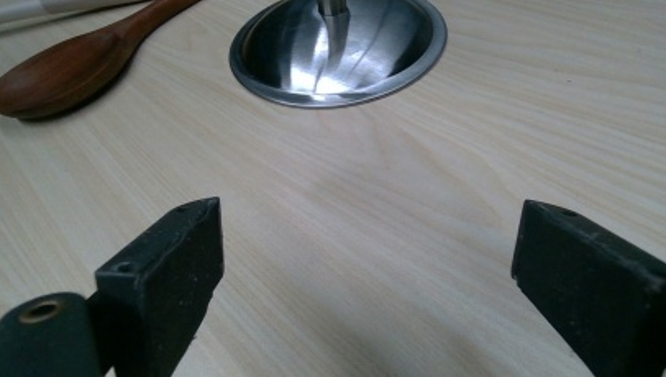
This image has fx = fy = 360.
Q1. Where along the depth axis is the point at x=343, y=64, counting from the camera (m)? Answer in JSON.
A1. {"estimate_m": 0.221}

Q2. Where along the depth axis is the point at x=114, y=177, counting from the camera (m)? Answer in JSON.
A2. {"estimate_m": 0.193}

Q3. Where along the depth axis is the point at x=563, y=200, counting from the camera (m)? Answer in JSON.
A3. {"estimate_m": 0.152}

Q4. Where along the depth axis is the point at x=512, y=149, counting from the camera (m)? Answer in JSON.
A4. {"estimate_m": 0.171}

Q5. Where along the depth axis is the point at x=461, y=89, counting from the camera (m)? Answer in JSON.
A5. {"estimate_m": 0.201}

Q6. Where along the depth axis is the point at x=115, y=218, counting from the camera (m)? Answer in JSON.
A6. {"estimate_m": 0.175}

